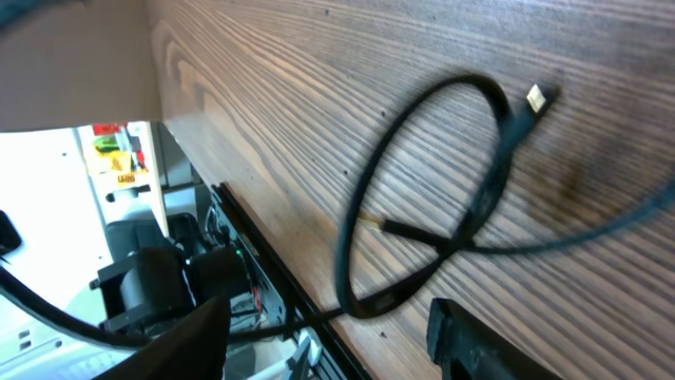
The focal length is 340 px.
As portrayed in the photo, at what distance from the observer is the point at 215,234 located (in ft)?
1.589

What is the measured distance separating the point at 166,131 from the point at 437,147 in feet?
7.027

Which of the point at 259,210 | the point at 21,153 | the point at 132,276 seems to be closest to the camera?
the point at 132,276

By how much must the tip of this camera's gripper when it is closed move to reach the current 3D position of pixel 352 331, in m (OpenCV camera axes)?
(0.017, 0.090, 0.203)

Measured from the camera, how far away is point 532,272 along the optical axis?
153 mm

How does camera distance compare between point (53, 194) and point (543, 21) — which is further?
point (53, 194)

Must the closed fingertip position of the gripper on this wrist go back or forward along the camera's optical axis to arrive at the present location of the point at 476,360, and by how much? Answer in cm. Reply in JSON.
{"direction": "back", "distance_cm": 2.5}

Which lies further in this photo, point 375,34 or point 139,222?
point 139,222

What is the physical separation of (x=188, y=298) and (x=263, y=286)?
78mm

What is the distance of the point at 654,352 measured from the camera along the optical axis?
12.3cm

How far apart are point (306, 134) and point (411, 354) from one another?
7.26 inches

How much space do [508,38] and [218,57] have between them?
355 mm

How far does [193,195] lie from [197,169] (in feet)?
6.578

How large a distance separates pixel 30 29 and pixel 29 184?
1917 millimetres

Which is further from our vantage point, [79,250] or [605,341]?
[79,250]

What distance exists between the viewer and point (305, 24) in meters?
0.250

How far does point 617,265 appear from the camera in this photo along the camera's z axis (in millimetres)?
125

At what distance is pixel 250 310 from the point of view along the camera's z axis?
398 mm

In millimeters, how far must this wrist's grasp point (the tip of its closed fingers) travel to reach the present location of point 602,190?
109

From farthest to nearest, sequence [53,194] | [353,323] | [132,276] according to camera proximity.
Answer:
[53,194], [132,276], [353,323]

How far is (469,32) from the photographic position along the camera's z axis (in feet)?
0.495

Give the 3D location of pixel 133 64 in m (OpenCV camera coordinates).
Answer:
(-0.422, -0.261, 0.713)

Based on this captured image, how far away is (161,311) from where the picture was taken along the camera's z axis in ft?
1.020

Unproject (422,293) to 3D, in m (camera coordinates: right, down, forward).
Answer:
(0.055, 0.066, 0.214)

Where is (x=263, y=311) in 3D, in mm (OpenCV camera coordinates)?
(-84, 145, 403)

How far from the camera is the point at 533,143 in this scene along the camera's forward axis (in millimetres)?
140

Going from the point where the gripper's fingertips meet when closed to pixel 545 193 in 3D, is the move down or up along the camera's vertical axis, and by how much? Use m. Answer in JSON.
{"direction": "up", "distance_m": 0.033}
